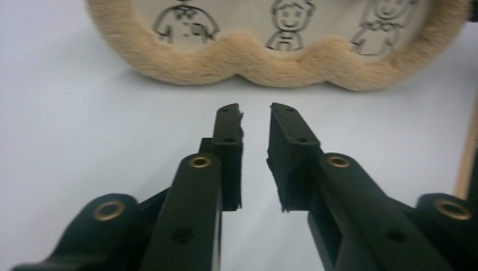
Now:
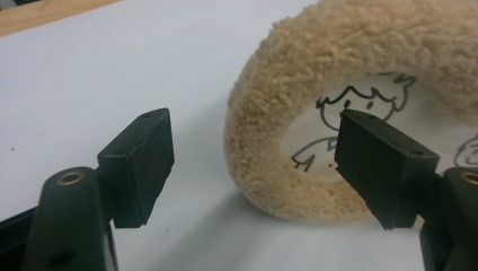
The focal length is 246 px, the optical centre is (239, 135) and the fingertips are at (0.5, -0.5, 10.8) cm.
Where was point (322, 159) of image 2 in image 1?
[180, 31]
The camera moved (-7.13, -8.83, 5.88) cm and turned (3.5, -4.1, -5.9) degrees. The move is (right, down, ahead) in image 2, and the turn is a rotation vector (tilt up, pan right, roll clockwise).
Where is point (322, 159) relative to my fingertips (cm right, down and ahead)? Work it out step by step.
In image 1: (180, 31)
Lens distortion: small
Without the rotation = (180, 31) rotated by (-3.5, 4.1, 5.9) degrees = (209, 45)
Disparity in y = 45 − 159 = -114 px
Pixels from centre = 45 − 135 = -90 px
Depth = (focal length × move down − pixels from centre × move ahead) / disparity = (246 × (-8.83) − (-90) × 5.88) / (-114) = (-2172.18 − (-529.2)) / (-114) = -1642.98 / (-114) = 14.4 cm
Right of the camera = (x − centre x) × depth / focal length = (322 − 239) × 14.4 / 246 = 4.9 cm
Down from the camera = (y − centre y) × depth / focal length = (159 − 135) × 14.4 / 246 = 1.4 cm
Offset = (right, down, depth) − fingertips = (4.9, 1.4, 14.4) − (0.5, -0.5, 10.8) = (4.4, 1.9, 3.6) cm
Between the fingers? no
